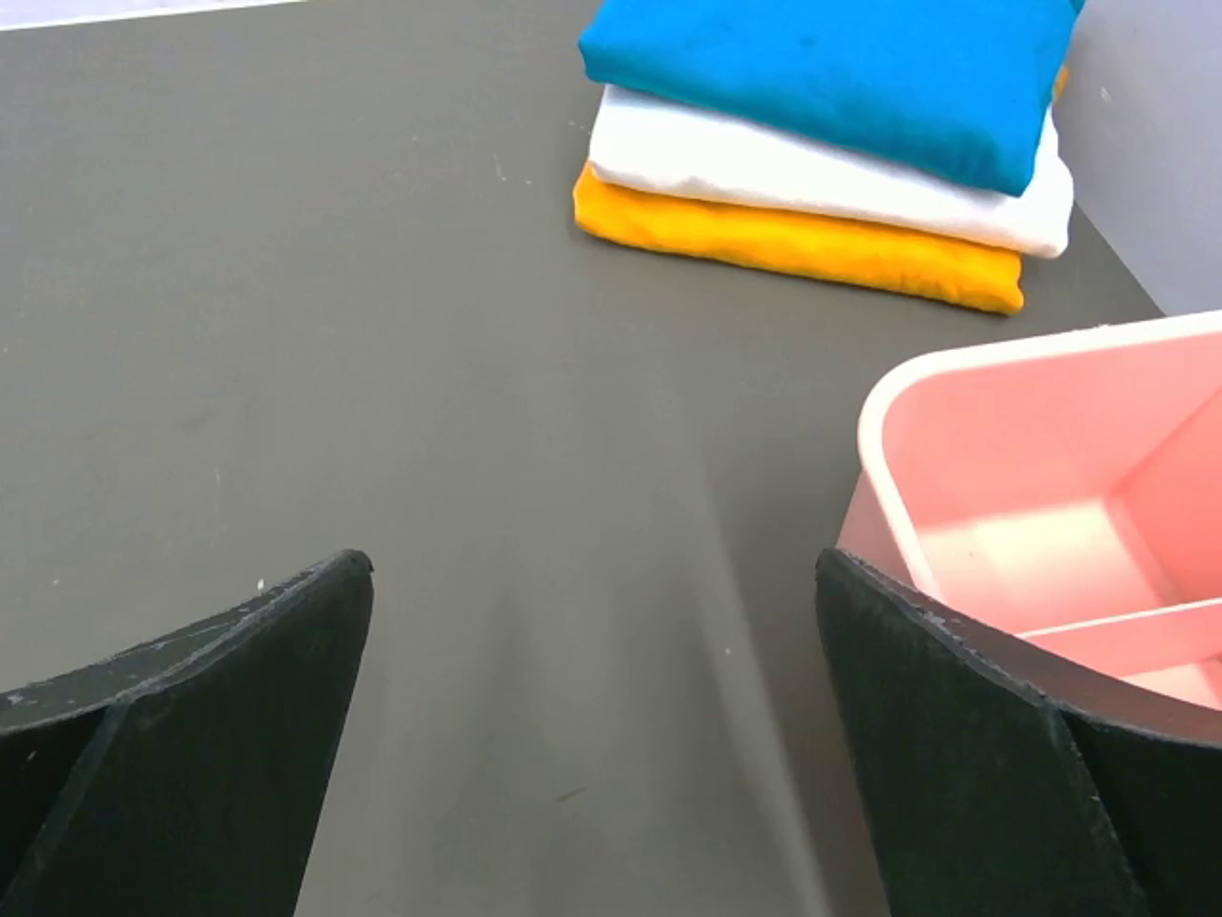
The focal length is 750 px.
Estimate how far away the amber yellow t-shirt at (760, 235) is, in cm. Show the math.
True size ≈ 17.9 cm
Opposite edges: (574, 198), (1021, 289)
Apparent size = √((1021 - 574)² + (289 - 198)²) = 456 px
Distance from the camera = focal length · true size / apparent size = 750 · 17.9 / 456 = 29.4 cm
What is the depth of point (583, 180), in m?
0.310
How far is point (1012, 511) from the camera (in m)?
0.240
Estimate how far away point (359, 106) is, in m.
0.379
